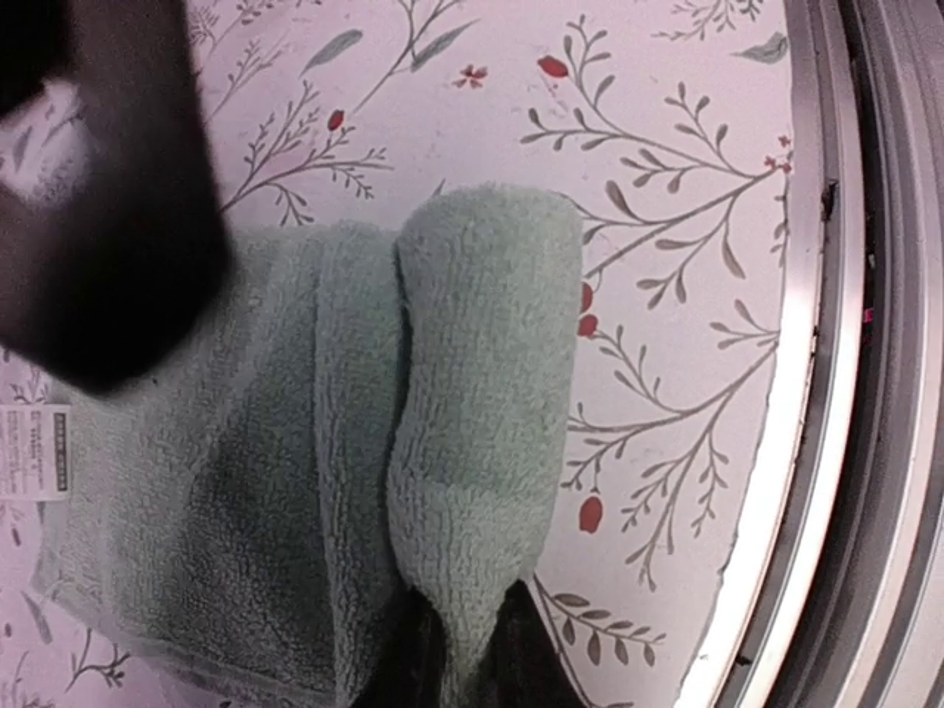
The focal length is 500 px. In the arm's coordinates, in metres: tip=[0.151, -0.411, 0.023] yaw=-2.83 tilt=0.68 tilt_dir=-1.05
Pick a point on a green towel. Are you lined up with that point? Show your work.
Green towel: at (348, 443)
Spot straight below the gripper: (469, 601)
Gap right in the image ≈ -0.027 m
Gap up in the image ≈ 0.033 m
Image right, in the arm's axes = (cos(yaw), sin(yaw)) = (cos(-2.83), sin(-2.83)) = (-0.952, -0.307)
Image up, in the arm's axes = (-sin(yaw), cos(yaw)) = (0.307, -0.952)
Move = gap right · image right + gap up · image up = -0.027 · (-0.952, -0.307) + 0.033 · (0.307, -0.952) = (0.036, -0.023) m
Target = tip + move = (0.151, -0.411) + (0.036, -0.023) = (0.187, -0.434) m
Length of the move = √(0.036² + (-0.023)²) = 0.043 m
Lined up (within 0.02 m)? 0.043 ≥ 0.02, so no
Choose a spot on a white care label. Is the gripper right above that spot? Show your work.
White care label: at (34, 431)
Spot straight below the gripper: (469, 601)
Gap right in the image ≈ -0.151 m
Gap up in the image ≈ 0.030 m
Image right, in the arm's axes = (cos(yaw), sin(yaw)) = (cos(-2.83), sin(-2.83)) = (-0.952, -0.307)
Image up, in the arm's axes = (-sin(yaw), cos(yaw)) = (0.307, -0.952)
Move = gap right · image right + gap up · image up = -0.151 · (-0.952, -0.307) + 0.030 · (0.307, -0.952) = (0.153, 0.018) m
Target = tip + move = (0.151, -0.411) + (0.153, 0.018) = (0.304, -0.393) m
Length of the move = √(0.153² + 0.018²) = 0.154 m
Lined up (within 0.02 m)? 0.154 ≥ 0.02, so no
